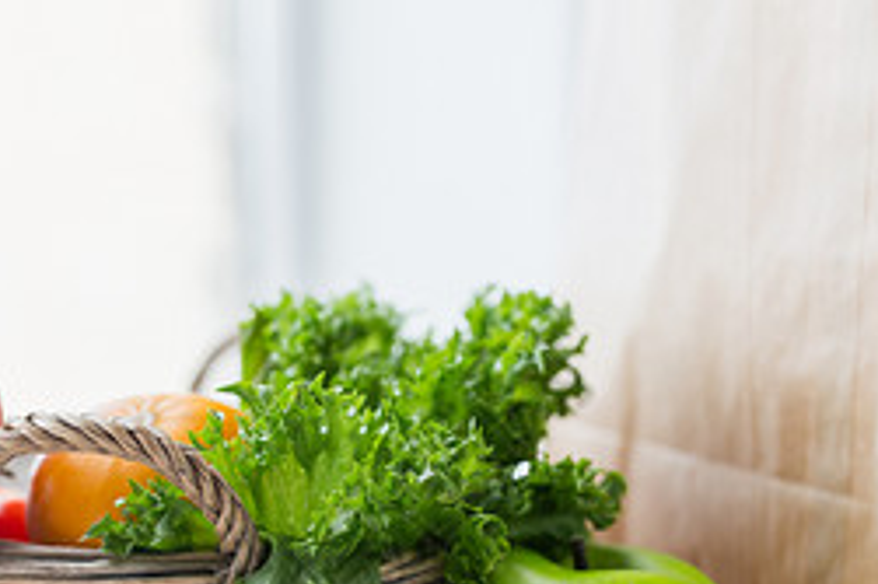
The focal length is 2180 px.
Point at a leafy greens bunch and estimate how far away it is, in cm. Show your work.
Pixel: (390, 459)
Opposite edges: (110, 550), (578, 389)
Apparent size = √((578 - 110)² + (550 - 389)²) = 495 px
True size ≈ 15.7 cm
Distance from the camera = focal length × true size / apparent size = 2180 × 15.7 / 495 = 69.1 cm
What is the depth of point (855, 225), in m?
0.732
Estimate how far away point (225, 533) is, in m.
0.650
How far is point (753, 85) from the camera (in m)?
0.762
